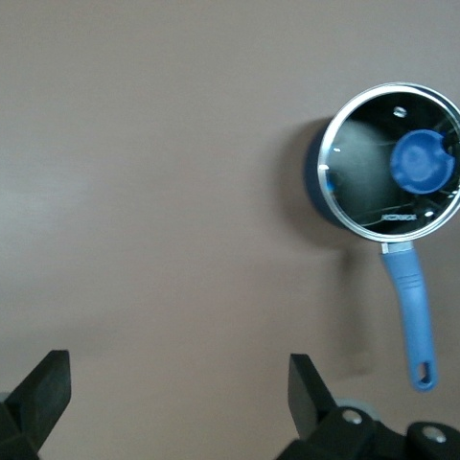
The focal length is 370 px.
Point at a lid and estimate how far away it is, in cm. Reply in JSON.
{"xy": [397, 157], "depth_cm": 35.5}
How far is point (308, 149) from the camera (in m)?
0.480
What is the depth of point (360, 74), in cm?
47.4
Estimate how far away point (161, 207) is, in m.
0.486
